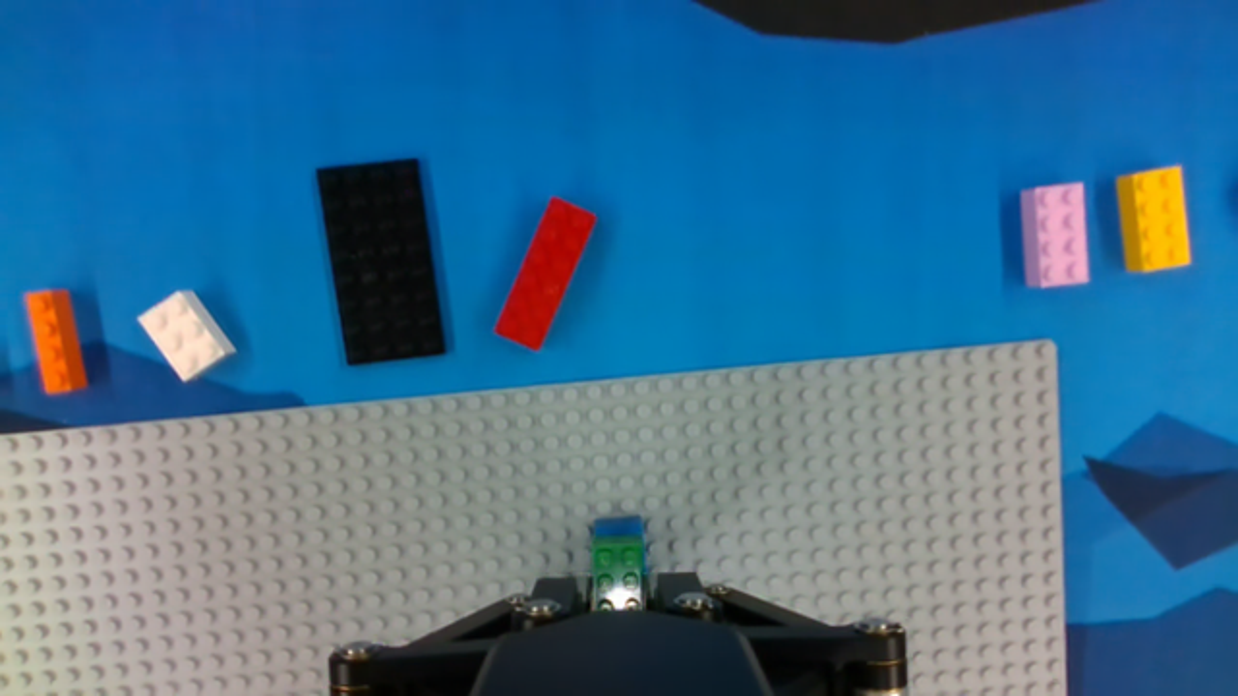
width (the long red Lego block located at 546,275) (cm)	1.5
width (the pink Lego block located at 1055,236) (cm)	1.9
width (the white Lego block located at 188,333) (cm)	1.9
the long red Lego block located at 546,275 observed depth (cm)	27.7
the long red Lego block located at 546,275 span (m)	0.047
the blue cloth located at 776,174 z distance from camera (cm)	28.6
